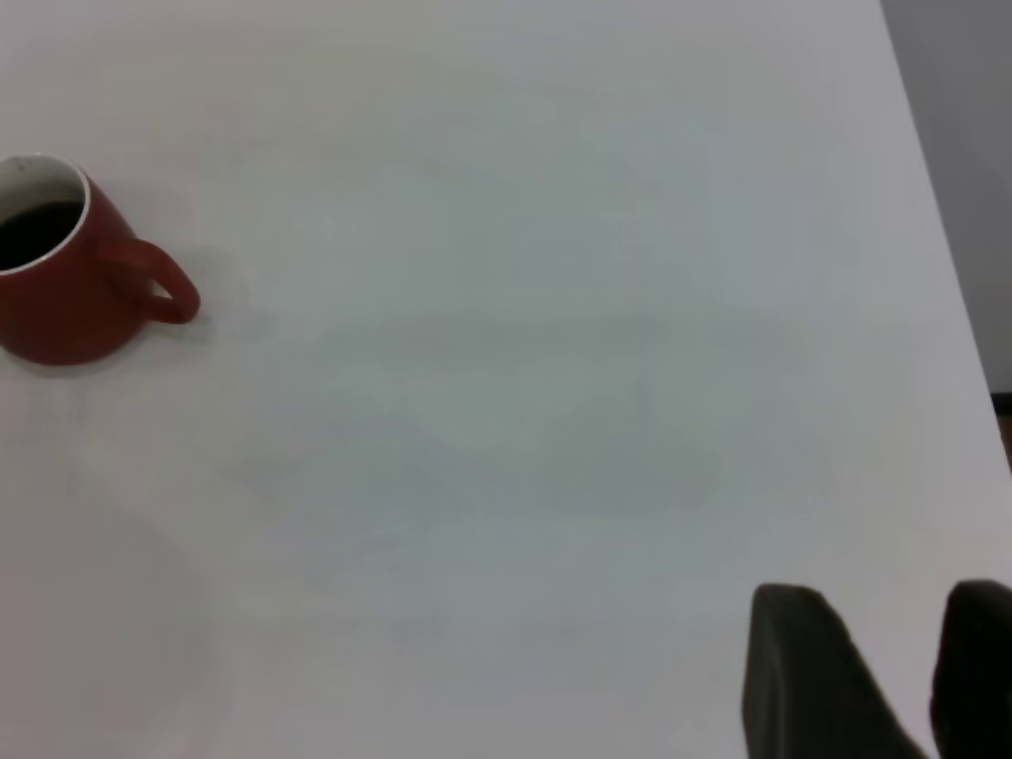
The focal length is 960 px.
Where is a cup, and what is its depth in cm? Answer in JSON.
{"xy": [73, 291], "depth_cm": 48.7}
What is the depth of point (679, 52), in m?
0.653
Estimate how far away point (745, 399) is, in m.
0.528
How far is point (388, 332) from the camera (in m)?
0.546
